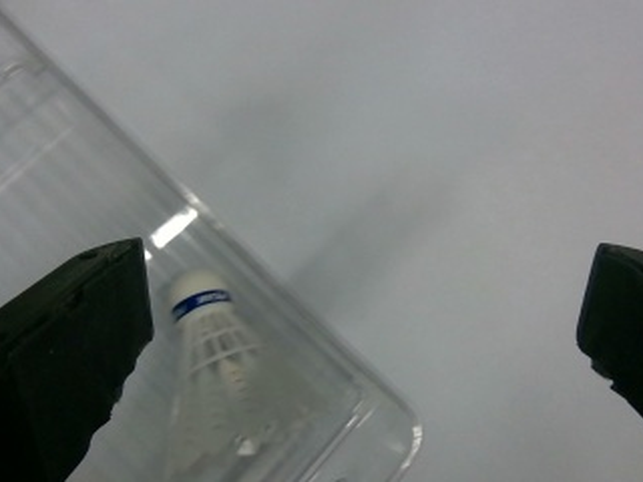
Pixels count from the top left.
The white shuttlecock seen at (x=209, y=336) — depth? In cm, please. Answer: About 19.6 centimeters.
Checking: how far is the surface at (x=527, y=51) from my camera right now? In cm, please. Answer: Estimated at 24.6 centimeters.
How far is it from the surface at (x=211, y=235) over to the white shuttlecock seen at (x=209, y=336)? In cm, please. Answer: Straight line: 4.9 centimeters.
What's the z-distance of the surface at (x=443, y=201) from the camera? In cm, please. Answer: Its depth is about 22.6 centimeters.
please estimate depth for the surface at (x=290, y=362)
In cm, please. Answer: Close to 20.5 centimeters.
